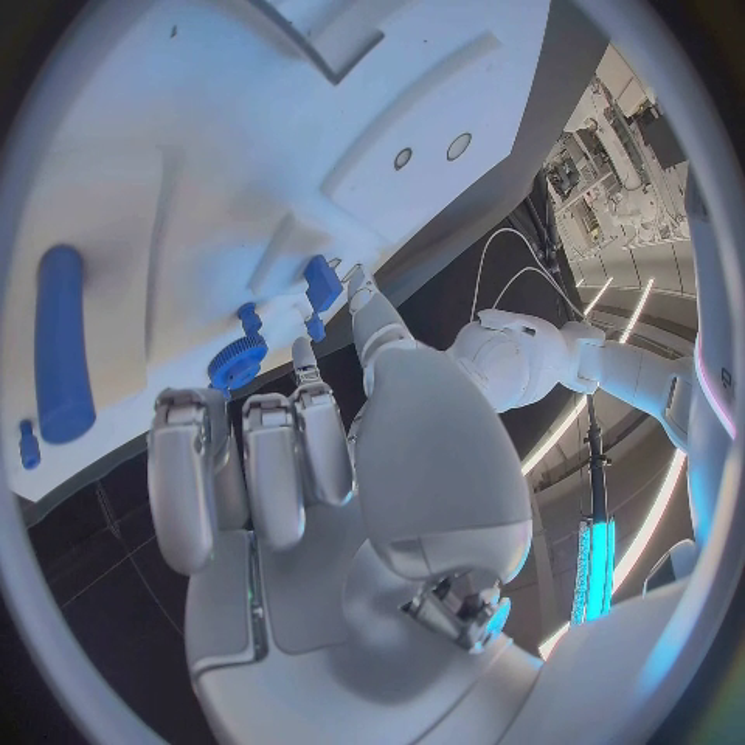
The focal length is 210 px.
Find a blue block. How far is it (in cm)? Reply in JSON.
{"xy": [325, 286], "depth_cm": 13.0}
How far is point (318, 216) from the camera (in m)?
0.107
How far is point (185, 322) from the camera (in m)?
0.096
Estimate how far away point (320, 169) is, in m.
0.082
